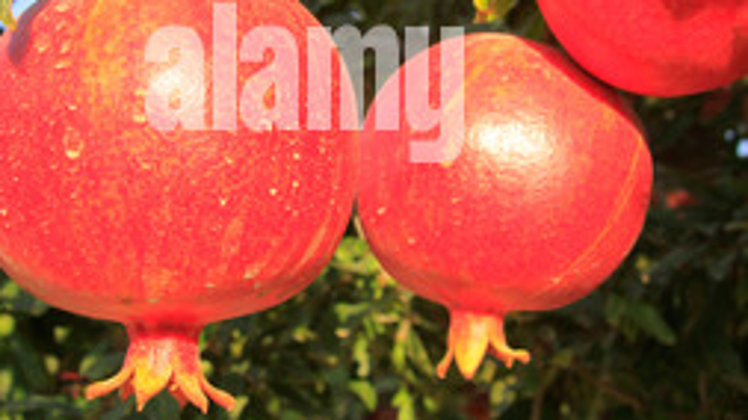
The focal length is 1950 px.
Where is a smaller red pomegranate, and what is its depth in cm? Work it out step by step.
Position in the image: (501, 184)
Endpoints: (471, 377), (504, 34)
Size in pixels = √((504 - 471)² + (377 - 34)²) = 345 px
True size ≈ 8.9 cm
Distance from the camera = focal length × true size / size in pixels = 1950 × 8.9 / 345 = 50.3 cm
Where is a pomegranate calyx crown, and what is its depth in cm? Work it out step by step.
Position in the image: (164, 371)
Endpoints: (90, 385), (235, 400)
Size in pixels = √((235 - 90)² + (400 - 385)²) = 146 px
True size ≈ 3.5 cm
Distance from the camera = focal length × true size / size in pixels = 1950 × 3.5 / 146 = 46.7 cm
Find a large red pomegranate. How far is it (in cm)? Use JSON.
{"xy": [164, 161], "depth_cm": 43.4}
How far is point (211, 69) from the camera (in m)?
0.44
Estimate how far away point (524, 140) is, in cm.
49.6
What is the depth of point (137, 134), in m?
0.43
